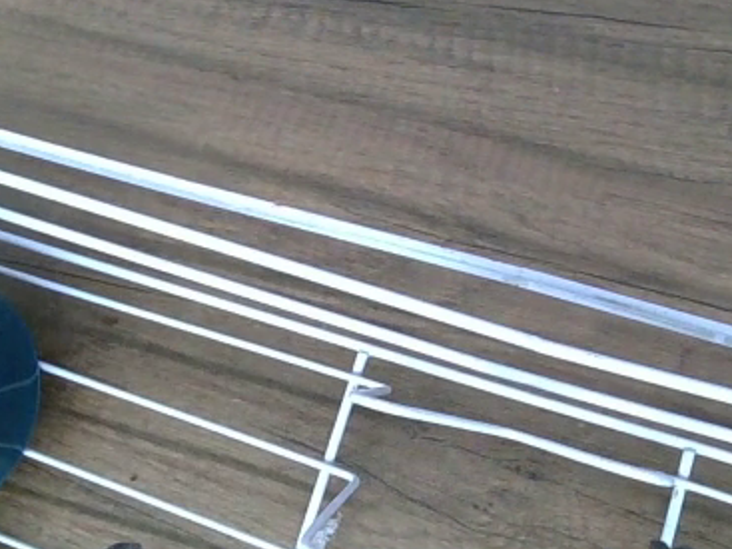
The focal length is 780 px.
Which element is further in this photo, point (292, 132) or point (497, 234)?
point (292, 132)

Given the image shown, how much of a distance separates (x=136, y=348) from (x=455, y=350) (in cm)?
12.2

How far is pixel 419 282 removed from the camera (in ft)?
0.949

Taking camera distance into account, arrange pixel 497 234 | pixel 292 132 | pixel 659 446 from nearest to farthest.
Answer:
1. pixel 659 446
2. pixel 497 234
3. pixel 292 132

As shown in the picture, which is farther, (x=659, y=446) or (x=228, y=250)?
(x=228, y=250)

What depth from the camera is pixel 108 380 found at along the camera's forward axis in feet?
0.982

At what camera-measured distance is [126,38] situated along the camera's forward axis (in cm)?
33.4

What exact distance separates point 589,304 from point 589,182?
0.153ft

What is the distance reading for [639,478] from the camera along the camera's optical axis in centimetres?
26.1

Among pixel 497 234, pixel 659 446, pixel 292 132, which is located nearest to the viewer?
pixel 659 446

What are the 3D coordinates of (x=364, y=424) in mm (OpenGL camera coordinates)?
(-1, -54, -280)

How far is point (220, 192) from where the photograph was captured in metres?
0.305

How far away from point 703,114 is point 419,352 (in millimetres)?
138

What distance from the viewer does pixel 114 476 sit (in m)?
0.290

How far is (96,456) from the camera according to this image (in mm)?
293

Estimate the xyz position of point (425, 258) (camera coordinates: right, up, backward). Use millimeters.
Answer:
(22, 6, -287)

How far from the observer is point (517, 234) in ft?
0.945

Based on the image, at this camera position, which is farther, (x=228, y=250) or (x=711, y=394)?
(x=228, y=250)

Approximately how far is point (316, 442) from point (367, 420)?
2.0 centimetres

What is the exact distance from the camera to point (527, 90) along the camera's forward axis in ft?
0.987

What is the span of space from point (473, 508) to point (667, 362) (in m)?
0.085

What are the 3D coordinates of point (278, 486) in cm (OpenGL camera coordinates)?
(-3.2, -7.7, -27.9)

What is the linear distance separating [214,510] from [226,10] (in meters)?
0.201
